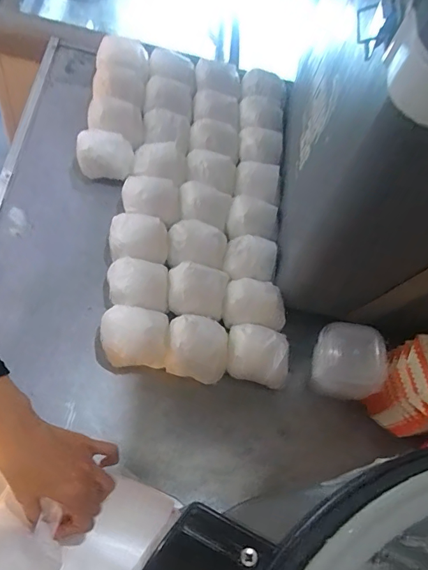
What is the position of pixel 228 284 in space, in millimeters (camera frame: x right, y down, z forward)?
(19, 2, 593)

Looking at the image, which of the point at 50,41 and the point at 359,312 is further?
the point at 50,41

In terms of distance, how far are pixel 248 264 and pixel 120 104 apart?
330 millimetres

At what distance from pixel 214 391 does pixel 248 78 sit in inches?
24.85

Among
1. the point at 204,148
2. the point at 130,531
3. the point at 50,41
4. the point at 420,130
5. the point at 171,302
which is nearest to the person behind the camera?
the point at 420,130

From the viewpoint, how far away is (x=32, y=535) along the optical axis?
37.3 cm

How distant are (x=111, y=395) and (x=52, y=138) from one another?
436mm

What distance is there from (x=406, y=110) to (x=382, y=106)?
1.33 inches

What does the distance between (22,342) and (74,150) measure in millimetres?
319

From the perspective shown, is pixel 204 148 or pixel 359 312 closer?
pixel 359 312

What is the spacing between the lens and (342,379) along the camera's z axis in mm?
514

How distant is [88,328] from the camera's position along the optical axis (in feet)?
1.787

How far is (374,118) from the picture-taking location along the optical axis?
410mm

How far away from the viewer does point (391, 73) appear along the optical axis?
0.379 meters

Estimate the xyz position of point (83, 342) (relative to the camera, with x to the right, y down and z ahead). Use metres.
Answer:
(-0.172, 0.077, 0.536)

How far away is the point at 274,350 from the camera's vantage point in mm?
536

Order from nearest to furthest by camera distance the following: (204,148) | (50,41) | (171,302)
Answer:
(171,302) < (204,148) < (50,41)

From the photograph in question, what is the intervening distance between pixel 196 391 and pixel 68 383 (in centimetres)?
16.5

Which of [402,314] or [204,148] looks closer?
[402,314]

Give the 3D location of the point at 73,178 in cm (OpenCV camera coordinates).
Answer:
(-21.7, -15.8, 66.9)

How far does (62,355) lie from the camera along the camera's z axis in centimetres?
52.6

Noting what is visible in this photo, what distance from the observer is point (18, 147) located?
0.678 metres

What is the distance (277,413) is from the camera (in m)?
0.540
